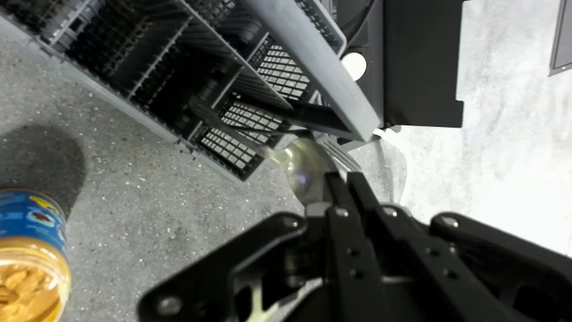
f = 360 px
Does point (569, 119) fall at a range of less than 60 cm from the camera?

No

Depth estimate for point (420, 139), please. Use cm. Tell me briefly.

Point (420, 139) is at a depth of 62 cm.

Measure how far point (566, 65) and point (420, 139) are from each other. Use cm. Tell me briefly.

As the crow flies, point (566, 65) to point (420, 139) is 52 cm.

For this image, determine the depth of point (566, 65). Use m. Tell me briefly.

The camera is separated from point (566, 65) by 0.86 m.

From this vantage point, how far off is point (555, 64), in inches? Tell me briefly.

Seen from the camera, point (555, 64) lies at a depth of 33 in.

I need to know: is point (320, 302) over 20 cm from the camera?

No

